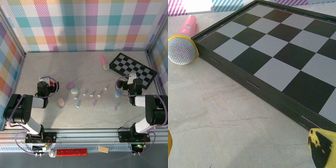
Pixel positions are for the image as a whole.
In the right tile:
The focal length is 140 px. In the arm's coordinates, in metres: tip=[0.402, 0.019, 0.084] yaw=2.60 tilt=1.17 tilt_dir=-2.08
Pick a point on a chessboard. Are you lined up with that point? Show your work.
Chessboard: pixel (284, 52)
Going straight down, the gripper lands at: (246, 160)
Gap right in the image ≈ 0.061 m
Gap up in the image ≈ 0.120 m
Image right, in the arm's axes = (cos(yaw), sin(yaw)) = (cos(2.60), sin(2.60)) = (-0.857, 0.516)
Image up, in the arm's axes = (-sin(yaw), cos(yaw)) = (-0.516, -0.857)
Move = gap right × image right + gap up × image up = 0.061 × (-0.857, 0.516) + 0.120 × (-0.516, -0.857) = (-0.114, -0.071) m
New position = tip + move = (0.402, 0.019) + (-0.114, -0.071) = (0.288, -0.052) m
Length of the move = √((-0.114)² + (-0.071)²) = 0.134 m
Lined up (within 0.02 m)? 0.134 ≥ 0.02, so no
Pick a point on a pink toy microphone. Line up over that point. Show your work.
Pink toy microphone: pixel (181, 47)
Going straight down, the gripper lands at: (246, 160)
Gap right in the image ≈ -0.096 m
Gap up in the image ≈ 0.160 m
Image right, in the arm's axes = (cos(yaw), sin(yaw)) = (cos(2.60), sin(2.60)) = (-0.857, 0.516)
Image up, in the arm's axes = (-sin(yaw), cos(yaw)) = (-0.516, -0.857)
Move = gap right × image right + gap up × image up = -0.096 × (-0.857, 0.516) + 0.160 × (-0.516, -0.857) = (0.000, -0.187) m
New position = tip + move = (0.402, 0.019) + (0.000, -0.187) = (0.402, -0.168) m
Length of the move = √(0.000² + (-0.187)²) = 0.187 m
Lined up already (within 0.02 m)? 0.187 ≥ 0.02, so no
